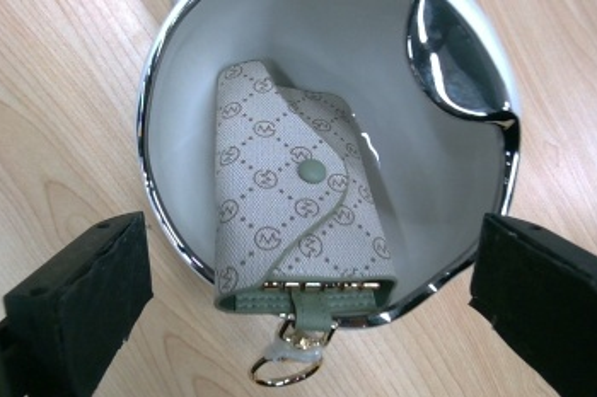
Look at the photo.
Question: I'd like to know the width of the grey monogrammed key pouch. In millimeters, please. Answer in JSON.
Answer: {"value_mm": 58}

